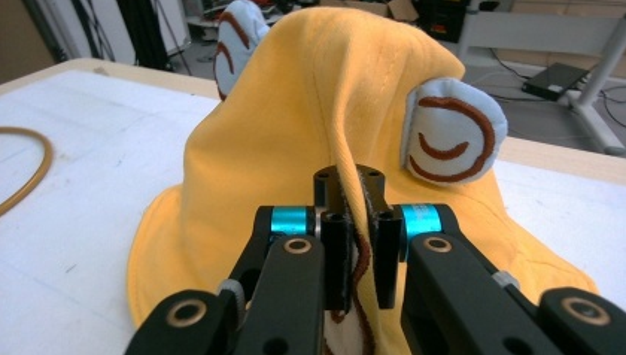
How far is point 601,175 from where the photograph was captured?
23.5cm

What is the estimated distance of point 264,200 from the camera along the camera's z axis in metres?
0.163

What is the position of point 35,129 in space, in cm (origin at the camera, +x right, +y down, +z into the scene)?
(-24.9, -4.4, 28.8)

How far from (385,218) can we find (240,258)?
0.121 ft

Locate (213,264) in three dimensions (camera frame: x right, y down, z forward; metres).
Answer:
(-0.049, 0.043, 0.160)

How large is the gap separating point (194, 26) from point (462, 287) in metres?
2.893

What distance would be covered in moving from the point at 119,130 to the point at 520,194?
32.0 centimetres

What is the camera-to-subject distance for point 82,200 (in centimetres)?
21.6

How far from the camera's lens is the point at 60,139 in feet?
0.899

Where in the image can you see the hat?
[310, 117]

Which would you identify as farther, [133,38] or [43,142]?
[133,38]

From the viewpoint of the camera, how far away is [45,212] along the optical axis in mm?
207

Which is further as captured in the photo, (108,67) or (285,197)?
(108,67)

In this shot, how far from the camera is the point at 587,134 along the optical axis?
4.893ft

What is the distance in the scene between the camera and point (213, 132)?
0.536 feet

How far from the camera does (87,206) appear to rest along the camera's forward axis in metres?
0.210

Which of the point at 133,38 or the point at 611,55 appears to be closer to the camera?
the point at 133,38
